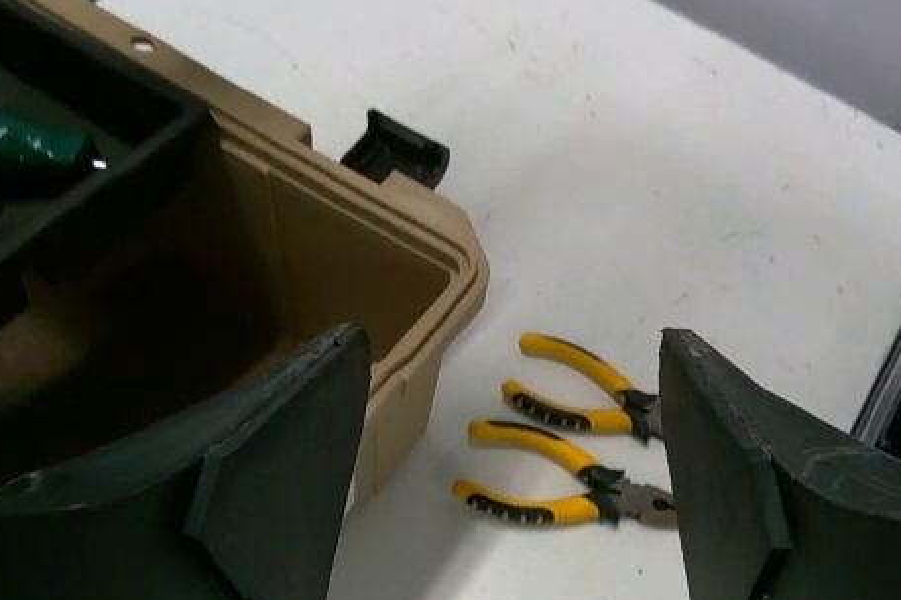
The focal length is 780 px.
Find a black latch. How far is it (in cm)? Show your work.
Position in the image: (388, 146)
Edge pixels: (359, 137), (440, 178)
Span in pixels = sqrt((440 - 359)^2 + (178 - 137)^2) = 91 px
Physical span ≈ 5.1 cm
Distance from the camera = focal length * physical span / span in pixels = 780 * 5.1 / 91 = 43.7 cm
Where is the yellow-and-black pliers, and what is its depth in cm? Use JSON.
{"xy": [612, 496], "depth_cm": 45.2}
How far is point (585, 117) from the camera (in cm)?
67.0
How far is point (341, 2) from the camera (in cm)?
71.6
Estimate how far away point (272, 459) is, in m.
0.099
